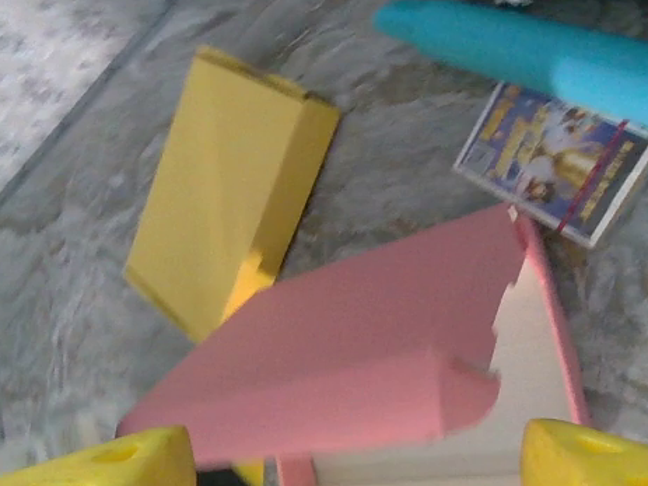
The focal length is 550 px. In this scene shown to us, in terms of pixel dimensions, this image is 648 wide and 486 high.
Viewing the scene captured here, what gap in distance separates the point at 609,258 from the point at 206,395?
0.204 meters

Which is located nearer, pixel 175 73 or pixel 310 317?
pixel 310 317

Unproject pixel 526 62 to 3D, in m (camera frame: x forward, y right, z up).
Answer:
(0.257, 0.098, 0.087)

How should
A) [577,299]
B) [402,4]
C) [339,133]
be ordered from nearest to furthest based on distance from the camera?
[577,299], [402,4], [339,133]

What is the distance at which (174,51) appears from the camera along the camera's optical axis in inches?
20.43

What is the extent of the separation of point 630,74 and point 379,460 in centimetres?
25.9

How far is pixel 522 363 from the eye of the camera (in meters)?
0.290

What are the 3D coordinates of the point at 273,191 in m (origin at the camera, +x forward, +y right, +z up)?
(0.373, -0.034, 0.035)

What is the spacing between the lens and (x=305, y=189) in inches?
15.24

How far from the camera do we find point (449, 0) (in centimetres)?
28.4

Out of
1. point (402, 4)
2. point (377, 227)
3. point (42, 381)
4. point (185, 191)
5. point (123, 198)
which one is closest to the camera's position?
point (402, 4)

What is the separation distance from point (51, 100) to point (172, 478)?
2.130 feet

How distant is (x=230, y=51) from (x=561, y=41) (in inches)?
11.76

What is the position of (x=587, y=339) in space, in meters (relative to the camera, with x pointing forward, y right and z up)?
(0.270, 0.133, -0.049)

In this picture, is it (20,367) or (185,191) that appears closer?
(185,191)

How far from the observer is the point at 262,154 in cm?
38.0

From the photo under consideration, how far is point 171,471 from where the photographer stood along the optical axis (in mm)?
86

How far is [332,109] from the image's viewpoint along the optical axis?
372 millimetres

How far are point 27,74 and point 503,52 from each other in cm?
52.3

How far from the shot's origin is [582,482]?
0.225 ft

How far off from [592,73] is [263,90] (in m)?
0.219

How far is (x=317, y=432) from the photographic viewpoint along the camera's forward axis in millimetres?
189
